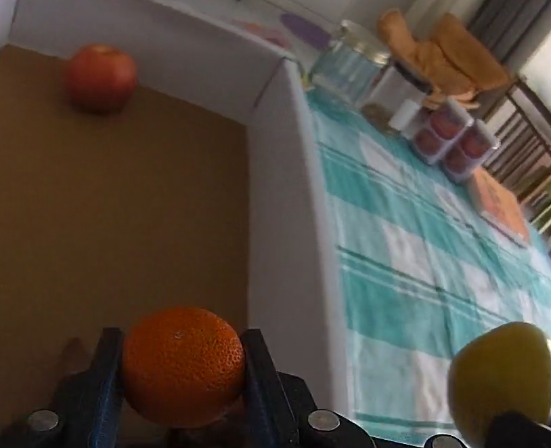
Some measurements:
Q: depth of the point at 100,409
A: Approximately 0.08 metres.
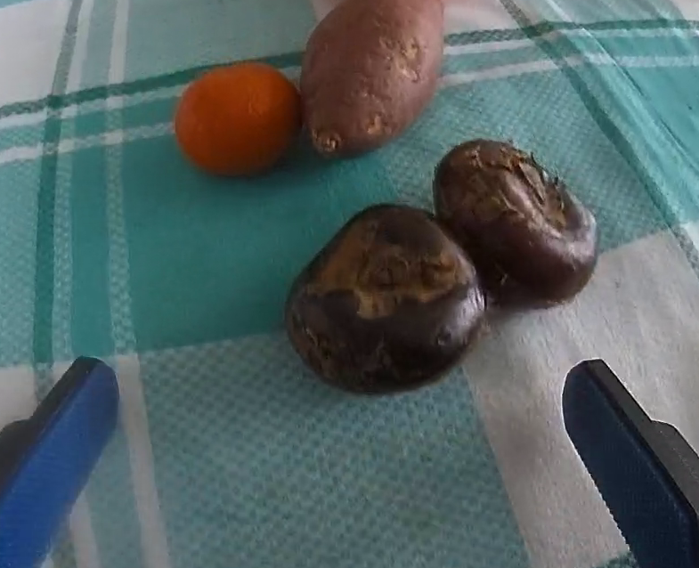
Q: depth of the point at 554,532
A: Approximately 0.11 metres.
